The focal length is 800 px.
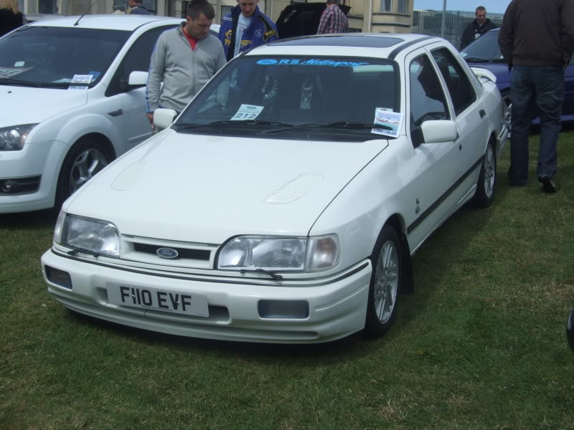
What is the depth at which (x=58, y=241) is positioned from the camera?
13.5 ft

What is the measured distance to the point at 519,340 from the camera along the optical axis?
13.5ft

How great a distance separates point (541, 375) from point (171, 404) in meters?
1.68

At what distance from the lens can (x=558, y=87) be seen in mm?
7062

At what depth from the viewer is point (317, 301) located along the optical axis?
142 inches

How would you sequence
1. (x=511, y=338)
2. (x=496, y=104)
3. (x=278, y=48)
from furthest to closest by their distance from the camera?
(x=496, y=104)
(x=278, y=48)
(x=511, y=338)

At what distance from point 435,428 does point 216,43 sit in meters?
4.05

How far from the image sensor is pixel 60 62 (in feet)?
22.7

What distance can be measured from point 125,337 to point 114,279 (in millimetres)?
479

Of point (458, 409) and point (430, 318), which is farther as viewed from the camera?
point (430, 318)

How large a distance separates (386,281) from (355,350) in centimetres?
42

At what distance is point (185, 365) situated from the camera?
3.84 meters

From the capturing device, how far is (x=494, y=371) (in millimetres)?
3736

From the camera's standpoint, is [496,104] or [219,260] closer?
[219,260]

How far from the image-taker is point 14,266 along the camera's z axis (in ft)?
17.2

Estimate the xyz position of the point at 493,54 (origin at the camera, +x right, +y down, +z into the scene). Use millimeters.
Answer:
(2834, -2213, 11031)

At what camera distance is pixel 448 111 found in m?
5.55

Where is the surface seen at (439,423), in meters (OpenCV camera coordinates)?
(0.63, 0.86, 3.29)

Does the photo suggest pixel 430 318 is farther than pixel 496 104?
No

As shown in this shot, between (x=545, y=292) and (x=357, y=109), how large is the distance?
61.9 inches

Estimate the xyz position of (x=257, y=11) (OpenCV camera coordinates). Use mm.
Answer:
(-270, -1843, 7277)

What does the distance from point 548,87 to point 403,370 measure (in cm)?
418

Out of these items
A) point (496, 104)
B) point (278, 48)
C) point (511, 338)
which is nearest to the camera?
point (511, 338)
